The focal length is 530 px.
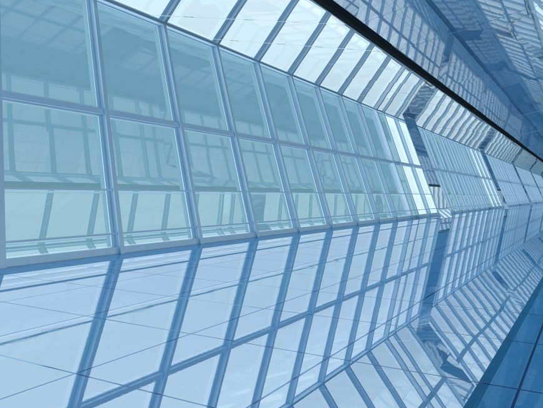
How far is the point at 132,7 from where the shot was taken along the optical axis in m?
9.88

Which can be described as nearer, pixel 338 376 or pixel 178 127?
pixel 338 376

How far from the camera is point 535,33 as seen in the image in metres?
10.1

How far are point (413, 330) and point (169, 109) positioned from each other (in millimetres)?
45416

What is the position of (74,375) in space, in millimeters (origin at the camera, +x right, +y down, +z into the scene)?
(-1009, 829, 3141)

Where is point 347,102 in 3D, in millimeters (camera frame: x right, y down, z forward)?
(5879, -7525, 40515)

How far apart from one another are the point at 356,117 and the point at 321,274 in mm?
34573

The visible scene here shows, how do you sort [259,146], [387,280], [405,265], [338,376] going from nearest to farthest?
[338,376] → [387,280] → [405,265] → [259,146]

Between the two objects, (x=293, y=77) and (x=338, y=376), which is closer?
(x=338, y=376)

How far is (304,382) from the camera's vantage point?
121 inches

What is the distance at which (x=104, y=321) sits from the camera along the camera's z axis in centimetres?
434

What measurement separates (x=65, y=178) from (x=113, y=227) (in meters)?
47.4

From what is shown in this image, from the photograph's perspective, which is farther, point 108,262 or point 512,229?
point 512,229

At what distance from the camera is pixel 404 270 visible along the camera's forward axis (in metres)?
7.18

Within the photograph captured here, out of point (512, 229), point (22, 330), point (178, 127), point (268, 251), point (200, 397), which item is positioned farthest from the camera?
point (512, 229)

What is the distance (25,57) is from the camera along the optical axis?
5433cm

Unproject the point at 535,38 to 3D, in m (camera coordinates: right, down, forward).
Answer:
(5.45, -3.26, 10.42)

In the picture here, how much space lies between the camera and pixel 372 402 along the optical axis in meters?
2.82

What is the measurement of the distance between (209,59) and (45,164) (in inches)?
799

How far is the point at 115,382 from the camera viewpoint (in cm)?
304

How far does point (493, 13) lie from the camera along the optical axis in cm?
861

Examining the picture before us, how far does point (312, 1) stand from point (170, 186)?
4045 cm

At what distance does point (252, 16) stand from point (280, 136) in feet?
100
